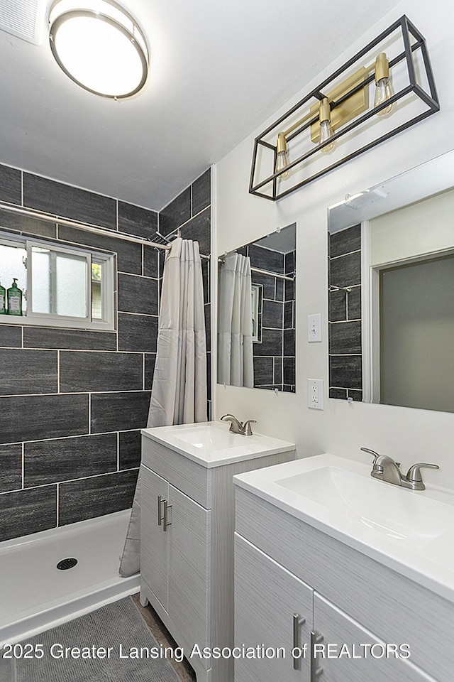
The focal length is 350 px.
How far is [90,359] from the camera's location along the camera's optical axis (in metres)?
2.48

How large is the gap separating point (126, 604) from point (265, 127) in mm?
2499

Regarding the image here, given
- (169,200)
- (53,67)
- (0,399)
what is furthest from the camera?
(169,200)

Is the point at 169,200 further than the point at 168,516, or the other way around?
the point at 169,200

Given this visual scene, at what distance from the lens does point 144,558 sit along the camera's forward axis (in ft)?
5.74

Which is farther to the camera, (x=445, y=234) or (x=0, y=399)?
(x=0, y=399)

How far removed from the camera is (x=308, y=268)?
154cm

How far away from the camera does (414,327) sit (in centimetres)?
118

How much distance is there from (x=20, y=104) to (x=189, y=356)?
1.50 meters

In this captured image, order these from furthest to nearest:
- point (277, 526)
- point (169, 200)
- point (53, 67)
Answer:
point (169, 200) → point (53, 67) → point (277, 526)

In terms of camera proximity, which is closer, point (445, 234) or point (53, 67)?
point (445, 234)

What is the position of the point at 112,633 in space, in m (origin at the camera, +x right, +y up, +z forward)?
(-0.51, -1.30, 1.56)

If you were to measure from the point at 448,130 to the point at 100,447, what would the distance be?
8.32 feet

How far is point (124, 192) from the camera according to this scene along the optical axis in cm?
254

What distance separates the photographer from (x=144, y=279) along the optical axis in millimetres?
2740

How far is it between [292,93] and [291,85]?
5 cm

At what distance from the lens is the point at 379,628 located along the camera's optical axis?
27.8 inches

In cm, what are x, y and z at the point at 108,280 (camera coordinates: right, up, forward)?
(-89, 45, 263)

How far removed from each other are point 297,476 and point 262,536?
0.22 metres

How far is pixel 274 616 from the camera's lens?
0.97 meters

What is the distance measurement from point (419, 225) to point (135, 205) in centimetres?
219

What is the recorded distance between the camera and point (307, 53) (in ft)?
4.63

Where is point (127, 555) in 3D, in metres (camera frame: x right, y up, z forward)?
(-0.53, -1.14, 1.88)
